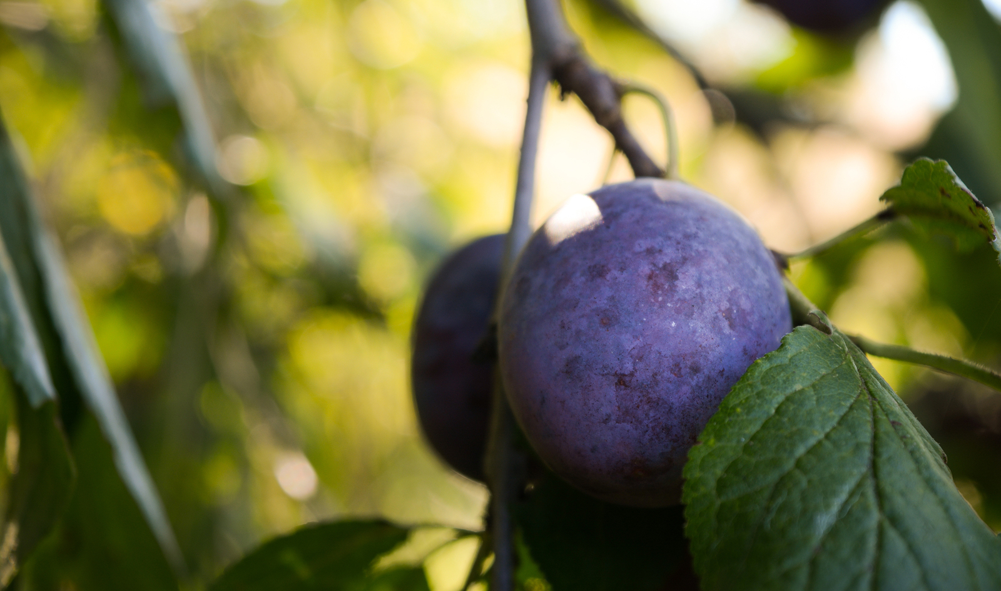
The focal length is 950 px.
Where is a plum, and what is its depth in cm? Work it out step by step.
Position in the image: (633, 333)
Edge pixels: (570, 483), (696, 191)
Size in pixels = √((696 - 570)² + (483 - 191)²) = 318 px
Actual size ≈ 4.3 cm
Distance = focal length · actual size / size in pixels = 950 · 4.3 / 318 = 12.8 cm
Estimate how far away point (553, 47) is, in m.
0.165
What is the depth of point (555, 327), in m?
0.129
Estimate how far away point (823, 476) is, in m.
0.112
